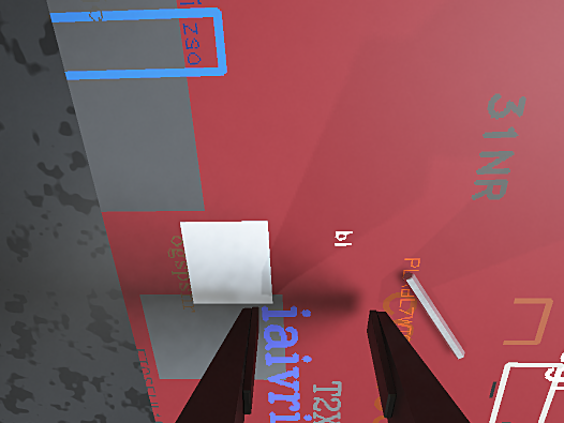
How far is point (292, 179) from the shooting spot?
0.435 feet

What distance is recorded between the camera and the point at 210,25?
4.42 inches

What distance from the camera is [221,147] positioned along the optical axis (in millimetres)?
129

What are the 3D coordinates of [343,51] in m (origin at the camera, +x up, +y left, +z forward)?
(0.043, -0.016, 0.114)

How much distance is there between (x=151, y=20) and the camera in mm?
112

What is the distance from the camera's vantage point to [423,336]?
6.33 inches

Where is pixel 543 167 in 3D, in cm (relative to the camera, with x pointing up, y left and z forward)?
(1.3, -7.7, 12.7)

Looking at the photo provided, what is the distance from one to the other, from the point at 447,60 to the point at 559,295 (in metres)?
0.093

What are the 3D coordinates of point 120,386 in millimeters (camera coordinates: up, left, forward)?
(-72, 66, 182)

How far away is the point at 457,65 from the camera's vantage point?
4.49 inches

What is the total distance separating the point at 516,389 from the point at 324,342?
3.12 inches

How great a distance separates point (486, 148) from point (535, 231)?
0.035 m

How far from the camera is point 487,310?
0.153 m

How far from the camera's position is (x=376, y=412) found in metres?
0.182

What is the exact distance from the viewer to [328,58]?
0.115 m

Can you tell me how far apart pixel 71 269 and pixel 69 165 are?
0.041 metres
